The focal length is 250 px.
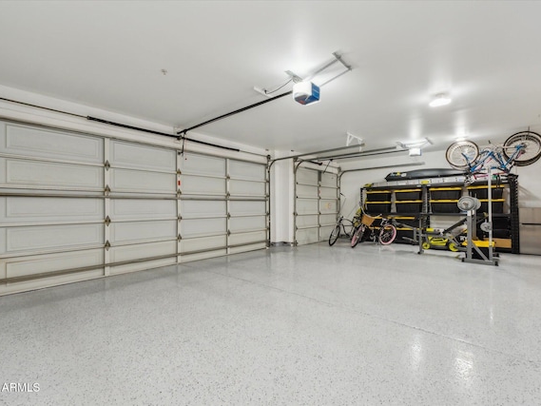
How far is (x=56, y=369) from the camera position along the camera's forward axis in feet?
5.62

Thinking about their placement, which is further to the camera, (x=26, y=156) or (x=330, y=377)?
(x=26, y=156)

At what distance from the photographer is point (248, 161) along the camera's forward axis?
21.0 ft

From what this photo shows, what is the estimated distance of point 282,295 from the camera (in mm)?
3093

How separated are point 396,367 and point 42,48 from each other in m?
4.11

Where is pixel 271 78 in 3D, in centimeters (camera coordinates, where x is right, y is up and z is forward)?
(2, 151, 308)

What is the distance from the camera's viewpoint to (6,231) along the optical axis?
10.8 ft

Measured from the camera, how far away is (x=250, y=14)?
207cm

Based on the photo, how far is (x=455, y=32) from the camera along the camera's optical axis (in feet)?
7.36

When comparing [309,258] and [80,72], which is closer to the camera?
[80,72]

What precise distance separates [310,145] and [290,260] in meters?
3.05

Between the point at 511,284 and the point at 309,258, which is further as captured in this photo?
the point at 309,258

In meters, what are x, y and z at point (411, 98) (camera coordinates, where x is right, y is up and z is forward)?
(2.08, 1.54, 3.69)

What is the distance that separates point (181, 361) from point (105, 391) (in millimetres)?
439

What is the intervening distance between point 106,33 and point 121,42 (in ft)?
0.43

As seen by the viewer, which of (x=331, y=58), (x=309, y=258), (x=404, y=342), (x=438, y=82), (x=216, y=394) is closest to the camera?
(x=216, y=394)

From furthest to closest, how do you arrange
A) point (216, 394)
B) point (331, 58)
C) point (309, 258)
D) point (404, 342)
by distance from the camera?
point (309, 258)
point (331, 58)
point (404, 342)
point (216, 394)

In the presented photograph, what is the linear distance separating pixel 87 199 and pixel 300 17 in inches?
151

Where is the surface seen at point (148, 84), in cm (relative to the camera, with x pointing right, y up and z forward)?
(-155, 152, 328)

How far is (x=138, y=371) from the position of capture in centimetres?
167

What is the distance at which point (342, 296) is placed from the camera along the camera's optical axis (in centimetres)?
303

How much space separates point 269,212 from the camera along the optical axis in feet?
22.6

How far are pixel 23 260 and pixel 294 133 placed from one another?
4.85 metres
